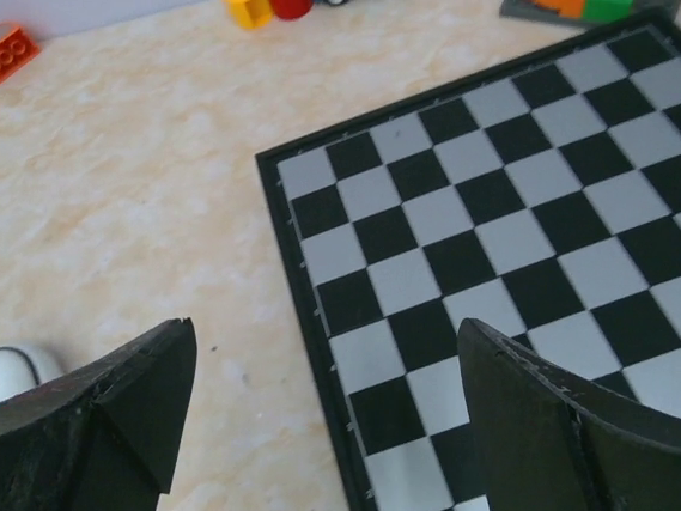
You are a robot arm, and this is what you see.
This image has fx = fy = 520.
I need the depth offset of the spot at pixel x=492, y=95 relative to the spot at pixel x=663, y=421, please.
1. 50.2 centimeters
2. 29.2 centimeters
2
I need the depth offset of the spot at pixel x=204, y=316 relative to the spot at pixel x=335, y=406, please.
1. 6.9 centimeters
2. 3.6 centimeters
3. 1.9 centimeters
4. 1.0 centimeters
1
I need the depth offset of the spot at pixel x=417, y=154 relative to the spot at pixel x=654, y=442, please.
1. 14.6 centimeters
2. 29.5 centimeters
2
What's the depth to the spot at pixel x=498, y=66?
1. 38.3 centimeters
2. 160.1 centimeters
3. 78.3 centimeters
1
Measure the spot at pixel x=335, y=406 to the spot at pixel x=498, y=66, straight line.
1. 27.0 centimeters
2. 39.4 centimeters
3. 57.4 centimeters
1
